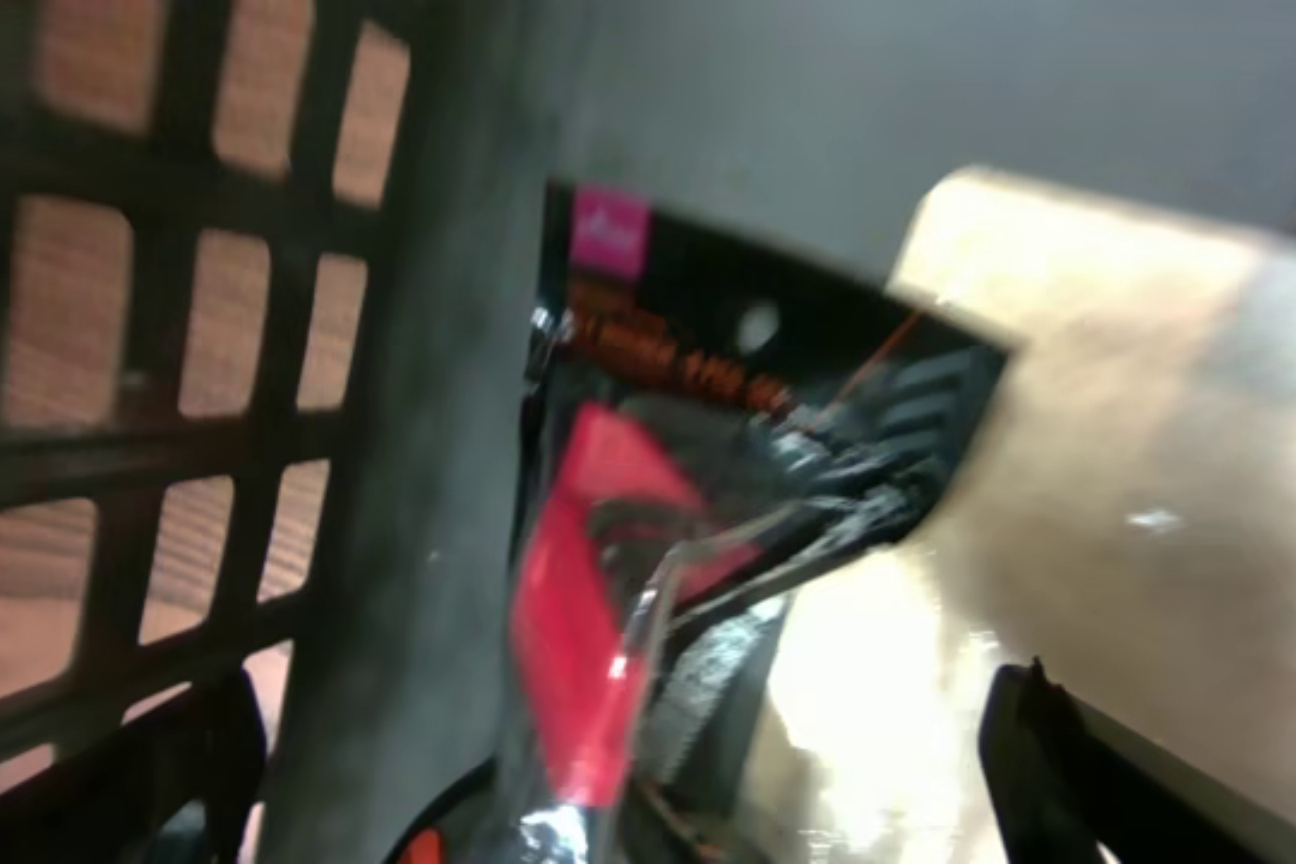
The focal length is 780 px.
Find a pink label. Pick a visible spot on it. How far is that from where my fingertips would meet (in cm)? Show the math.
Where the fingertips would meet: pixel (617, 709), depth ≈ 9.5 cm
Pink label: pixel (610, 217), depth ≈ 13.1 cm
Forward = object depth − fingertip depth = 13.1 − 9.5 = 3.6 cm
Right of the fingertips ≈ -0.1 cm
Down from the fingertips ≈ -7.0 cm
Total distance = √(forward² + right² + down²) = √(3.6² + (-0.1)² + (-7.0)²) = 7.9 cm
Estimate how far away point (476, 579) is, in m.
0.159
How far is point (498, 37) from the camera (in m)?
0.143
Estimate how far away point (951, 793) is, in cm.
13.2
